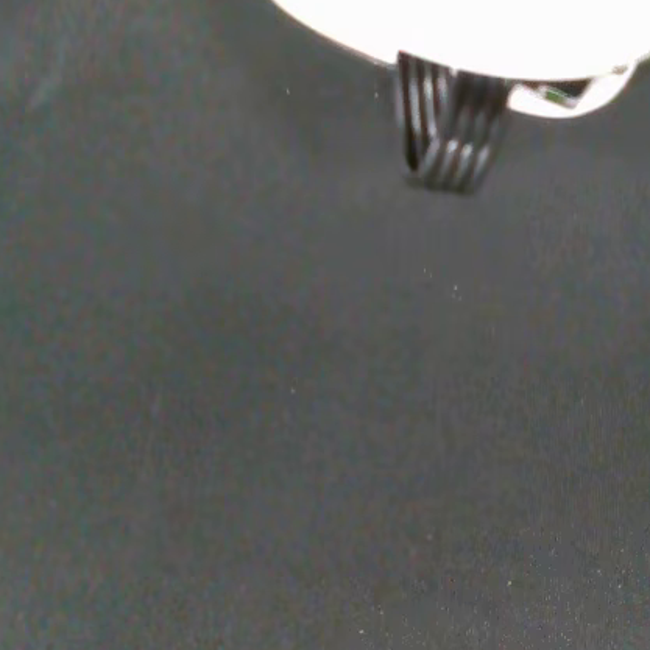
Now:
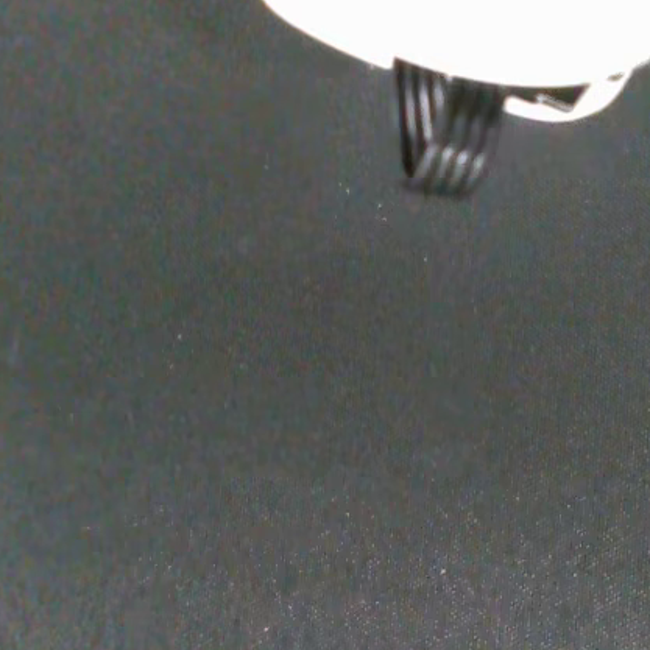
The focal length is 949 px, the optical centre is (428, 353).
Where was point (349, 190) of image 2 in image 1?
[430, 275]
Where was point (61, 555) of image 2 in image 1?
[189, 571]
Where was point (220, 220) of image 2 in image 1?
[325, 298]
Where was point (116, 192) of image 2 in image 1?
[240, 275]
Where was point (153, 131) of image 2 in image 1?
[272, 228]
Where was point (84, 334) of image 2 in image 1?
[212, 388]
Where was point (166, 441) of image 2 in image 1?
[277, 476]
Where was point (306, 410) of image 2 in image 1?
[393, 451]
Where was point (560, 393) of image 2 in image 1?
[603, 439]
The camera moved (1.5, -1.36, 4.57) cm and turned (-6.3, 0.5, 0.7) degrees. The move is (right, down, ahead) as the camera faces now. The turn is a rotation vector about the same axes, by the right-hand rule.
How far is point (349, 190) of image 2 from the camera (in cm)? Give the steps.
Match in image 1: (430, 275)
Lens distortion: small
Without the rotation = (430, 275) rotated by (6.3, -0.5, -0.7) degrees = (420, 169)
Parallax in x = 420 − 349 = 71 px
Pixels from centre = 420 − 428 = -8 px
Depth = (focal length × move right − pixels from centre × move ahead) ÷ parallax = (949 × 1.5 − (-8) × 4.57) ÷ 71 = (1423.5 − (-36.56)) ÷ 71 = 1460.06 ÷ 71 = 20.6 cm
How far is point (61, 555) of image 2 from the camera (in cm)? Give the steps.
Match in image 1: (189, 571)
Lens distortion: small
Without the rotation = (189, 571) rotated by (6.3, -0.5, -0.7) degrees = (187, 467)
Parallax in x = 187 − 61 = 126 px
Pixels from centre = 187 − 428 = -241 px
Depth = (focal length × move right − pixels from centre × move ahead) ÷ parallax = (949 × 1.5 − (-241) × 4.57) ÷ 126 = (1423.5 − (-1101.37)) ÷ 126 = 2524.87 ÷ 126 = 20.0 cm
